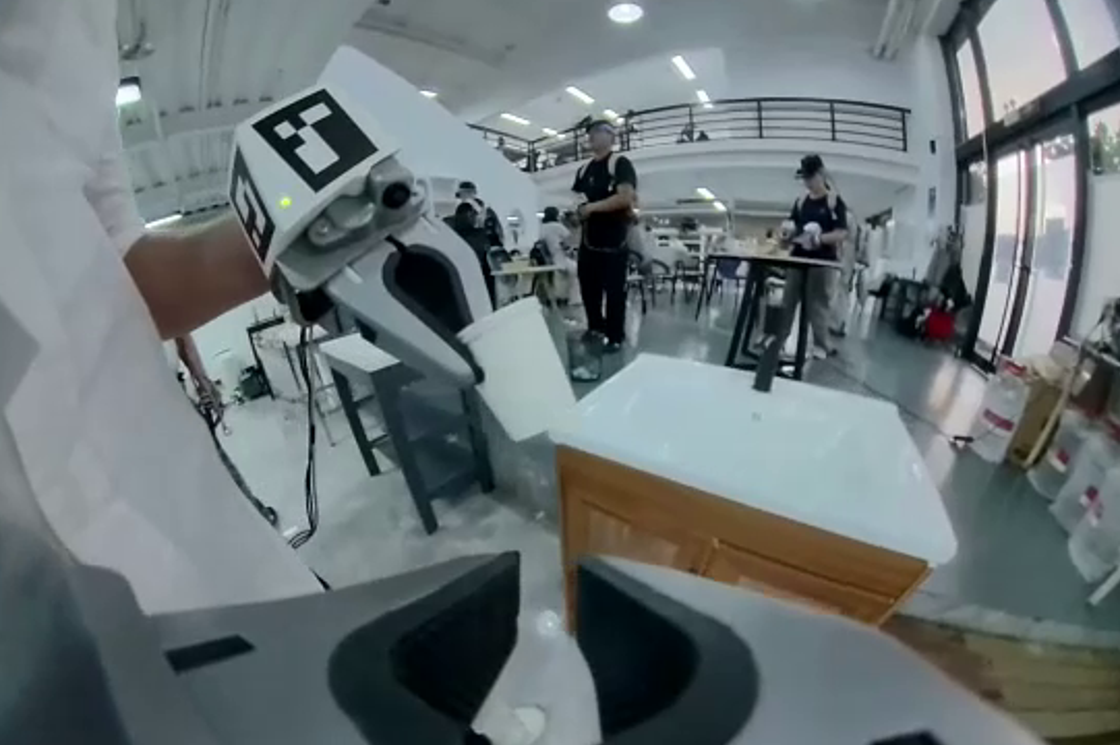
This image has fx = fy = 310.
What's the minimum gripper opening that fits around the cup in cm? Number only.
5.8
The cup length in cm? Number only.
8.5
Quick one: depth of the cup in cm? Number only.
19.6
